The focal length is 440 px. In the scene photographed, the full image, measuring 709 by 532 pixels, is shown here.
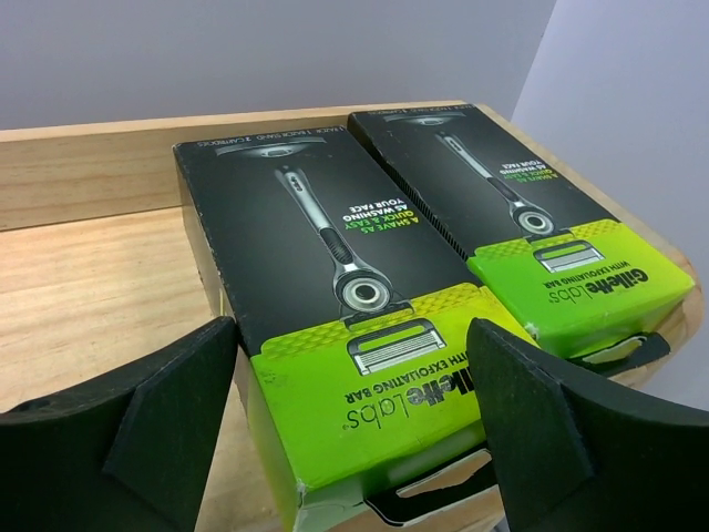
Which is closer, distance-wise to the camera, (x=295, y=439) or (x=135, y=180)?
(x=295, y=439)

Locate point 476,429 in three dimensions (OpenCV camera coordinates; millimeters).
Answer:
(38, 50, 131)

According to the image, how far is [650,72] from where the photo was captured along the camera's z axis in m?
0.30

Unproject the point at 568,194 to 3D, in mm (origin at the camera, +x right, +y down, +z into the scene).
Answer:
(117, -38, 235)

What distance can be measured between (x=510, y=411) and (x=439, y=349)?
44 mm

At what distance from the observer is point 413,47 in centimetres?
33.5

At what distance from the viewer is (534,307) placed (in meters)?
0.17

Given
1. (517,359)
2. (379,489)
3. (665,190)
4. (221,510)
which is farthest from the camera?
(665,190)

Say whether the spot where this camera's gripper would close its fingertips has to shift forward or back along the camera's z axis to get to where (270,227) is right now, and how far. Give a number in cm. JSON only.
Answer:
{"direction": "forward", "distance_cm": 3.1}

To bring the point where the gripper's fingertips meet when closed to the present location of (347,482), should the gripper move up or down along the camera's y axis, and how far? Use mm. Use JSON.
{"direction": "down", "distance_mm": 40}

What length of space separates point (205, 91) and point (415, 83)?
0.17 m

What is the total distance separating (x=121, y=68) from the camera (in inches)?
10.36

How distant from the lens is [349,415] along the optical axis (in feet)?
0.41

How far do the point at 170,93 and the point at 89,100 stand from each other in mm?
48

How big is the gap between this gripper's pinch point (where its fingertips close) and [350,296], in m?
0.01

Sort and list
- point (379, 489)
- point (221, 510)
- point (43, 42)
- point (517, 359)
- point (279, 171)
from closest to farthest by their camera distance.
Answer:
point (517, 359)
point (379, 489)
point (221, 510)
point (279, 171)
point (43, 42)

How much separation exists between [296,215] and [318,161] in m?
0.05

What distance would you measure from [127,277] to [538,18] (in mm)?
371

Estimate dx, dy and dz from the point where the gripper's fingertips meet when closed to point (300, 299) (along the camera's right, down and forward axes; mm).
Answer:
(-15, -6, 5)

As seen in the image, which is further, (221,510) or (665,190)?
(665,190)

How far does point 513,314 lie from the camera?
169 millimetres

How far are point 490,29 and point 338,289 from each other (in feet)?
0.98

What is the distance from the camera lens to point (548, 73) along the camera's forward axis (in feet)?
1.24

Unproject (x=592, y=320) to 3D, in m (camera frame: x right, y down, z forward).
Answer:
(0.095, 0.022, 0.172)

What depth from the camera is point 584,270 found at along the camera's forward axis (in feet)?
0.63

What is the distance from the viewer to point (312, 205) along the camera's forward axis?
197 mm

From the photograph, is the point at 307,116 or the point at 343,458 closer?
the point at 343,458
